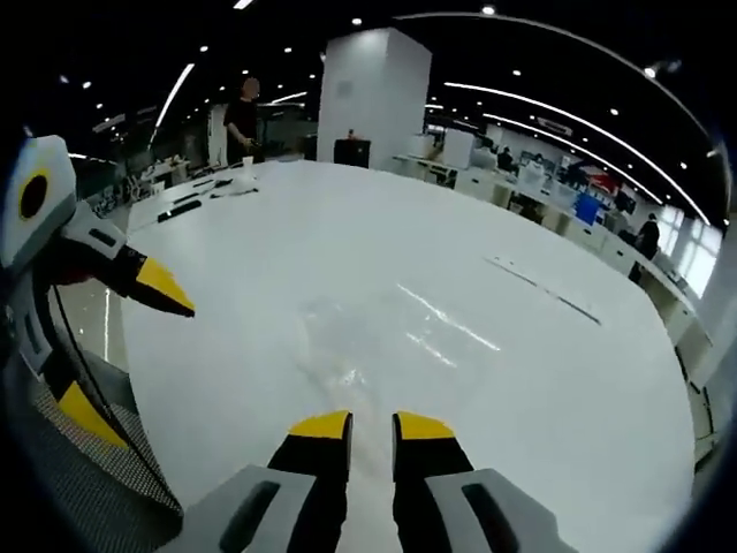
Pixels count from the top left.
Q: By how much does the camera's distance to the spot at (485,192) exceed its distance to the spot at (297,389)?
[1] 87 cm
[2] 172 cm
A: [2] 172 cm
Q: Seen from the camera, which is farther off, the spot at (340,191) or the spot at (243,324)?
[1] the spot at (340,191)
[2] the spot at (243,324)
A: [1] the spot at (340,191)
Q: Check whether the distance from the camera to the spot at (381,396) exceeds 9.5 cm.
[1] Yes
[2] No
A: [1] Yes
